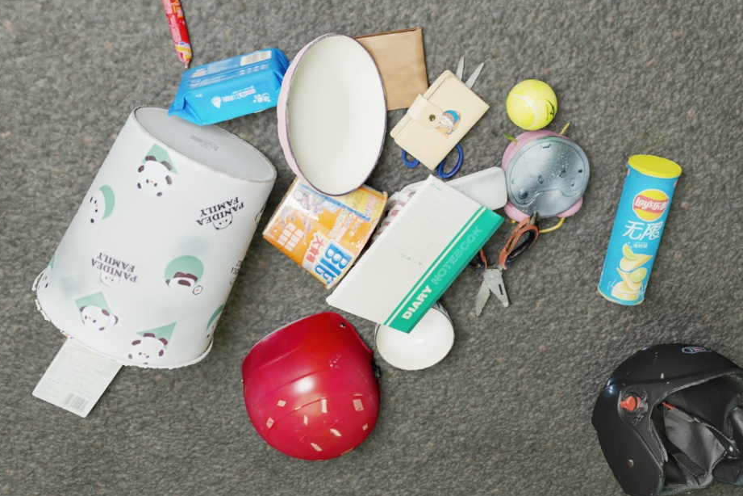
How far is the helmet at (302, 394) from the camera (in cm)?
109.9
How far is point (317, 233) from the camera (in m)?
0.911
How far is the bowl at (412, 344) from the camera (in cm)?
109.7
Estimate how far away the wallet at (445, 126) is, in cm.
96.7
